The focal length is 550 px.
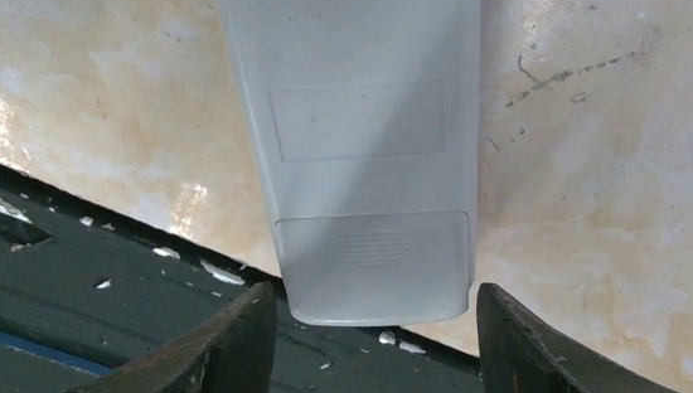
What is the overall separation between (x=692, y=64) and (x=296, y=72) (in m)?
0.09

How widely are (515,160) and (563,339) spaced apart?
0.188 feet

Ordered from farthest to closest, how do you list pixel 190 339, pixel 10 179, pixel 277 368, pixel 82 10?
pixel 277 368 > pixel 10 179 > pixel 82 10 > pixel 190 339

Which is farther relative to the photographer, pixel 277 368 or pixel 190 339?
pixel 277 368

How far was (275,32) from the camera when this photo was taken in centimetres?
11.3

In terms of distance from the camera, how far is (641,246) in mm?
155

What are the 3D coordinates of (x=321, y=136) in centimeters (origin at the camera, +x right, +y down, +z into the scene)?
(-0.5, -1.3, 12.5)

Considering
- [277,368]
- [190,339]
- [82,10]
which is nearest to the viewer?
[190,339]

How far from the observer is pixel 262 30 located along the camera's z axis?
113 millimetres

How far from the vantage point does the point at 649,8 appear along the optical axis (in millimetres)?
120

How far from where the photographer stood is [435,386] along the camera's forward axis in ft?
0.64

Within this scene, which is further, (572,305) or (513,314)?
(572,305)

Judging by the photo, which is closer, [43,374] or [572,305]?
[572,305]

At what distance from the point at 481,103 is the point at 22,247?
14.3 centimetres

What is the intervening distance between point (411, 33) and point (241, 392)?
79 millimetres

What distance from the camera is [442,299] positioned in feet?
0.48

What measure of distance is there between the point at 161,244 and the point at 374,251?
70mm

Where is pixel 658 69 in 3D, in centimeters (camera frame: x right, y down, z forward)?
(7.6, -3.1, 12.7)

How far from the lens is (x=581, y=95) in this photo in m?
0.13

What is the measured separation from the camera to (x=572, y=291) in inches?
6.57

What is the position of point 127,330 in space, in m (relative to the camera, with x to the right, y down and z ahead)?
(-0.074, 0.046, 0.190)

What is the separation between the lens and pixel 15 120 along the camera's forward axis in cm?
15.1

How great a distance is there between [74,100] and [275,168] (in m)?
0.06
